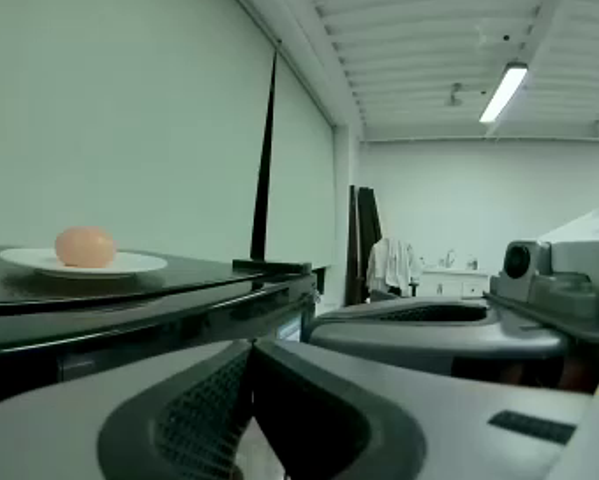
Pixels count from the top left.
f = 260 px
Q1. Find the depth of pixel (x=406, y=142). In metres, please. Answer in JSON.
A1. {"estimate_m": 4.008}

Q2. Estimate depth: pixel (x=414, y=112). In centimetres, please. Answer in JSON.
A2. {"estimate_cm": 346.9}

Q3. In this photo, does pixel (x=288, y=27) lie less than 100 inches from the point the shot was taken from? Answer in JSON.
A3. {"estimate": true}

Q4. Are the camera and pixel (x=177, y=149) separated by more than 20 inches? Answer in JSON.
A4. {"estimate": true}

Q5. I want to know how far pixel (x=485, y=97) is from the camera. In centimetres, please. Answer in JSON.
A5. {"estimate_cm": 282.9}

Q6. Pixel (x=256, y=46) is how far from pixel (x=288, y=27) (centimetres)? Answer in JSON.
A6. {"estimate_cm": 33.9}

